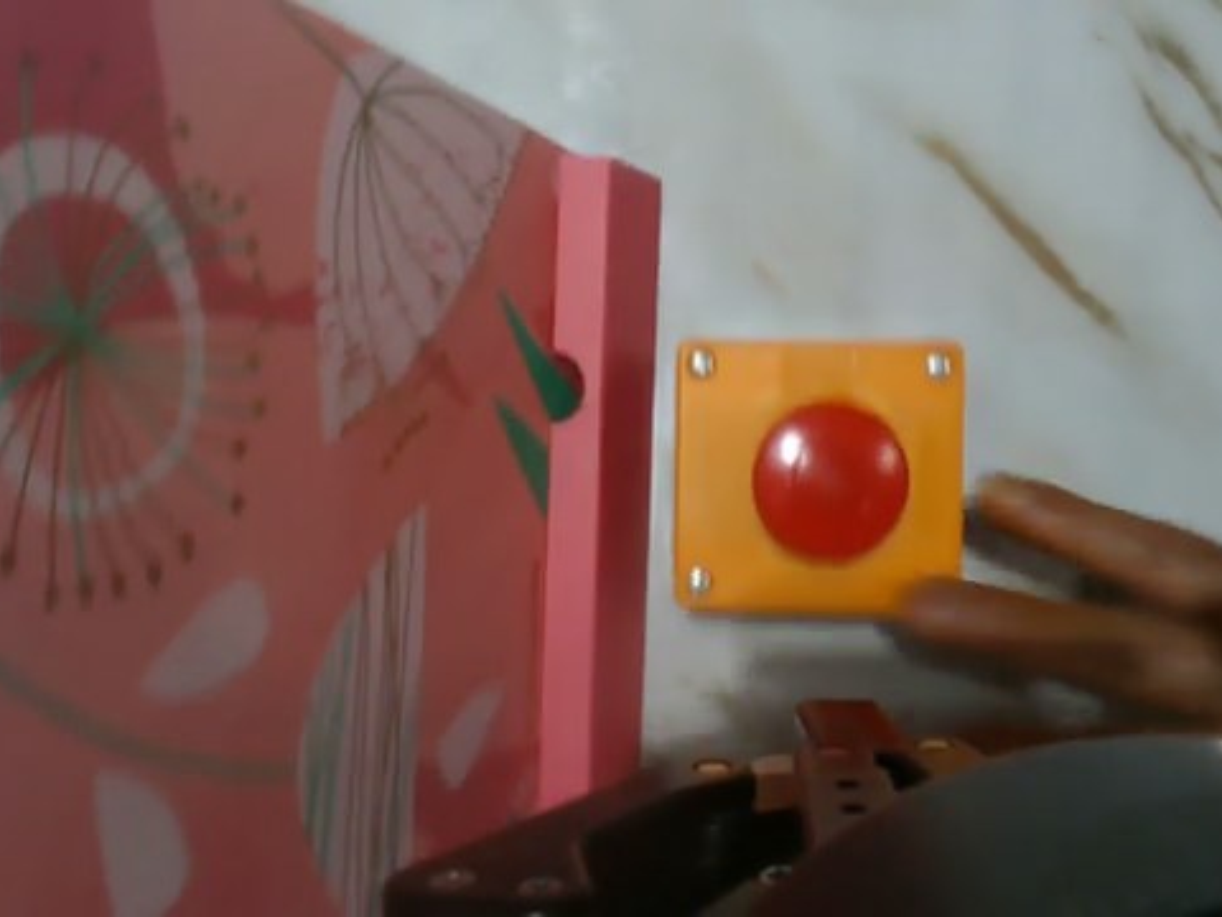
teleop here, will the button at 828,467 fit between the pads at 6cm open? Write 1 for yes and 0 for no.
1

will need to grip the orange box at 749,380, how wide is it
Approx. 7.8cm

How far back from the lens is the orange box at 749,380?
Approx. 31.2cm

